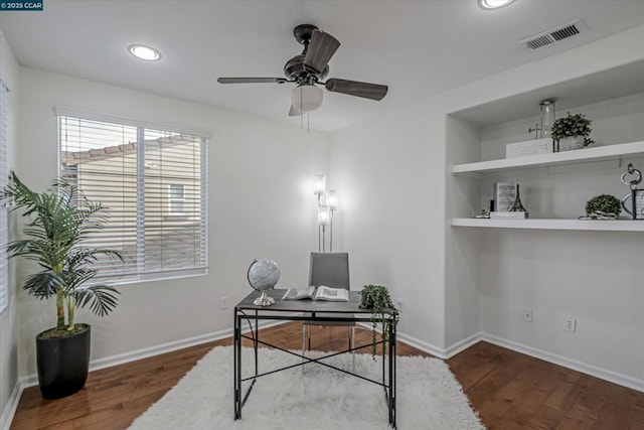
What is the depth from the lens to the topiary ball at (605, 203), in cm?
221.7
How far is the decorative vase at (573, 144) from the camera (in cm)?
237.7
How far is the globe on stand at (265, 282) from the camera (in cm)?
215.0
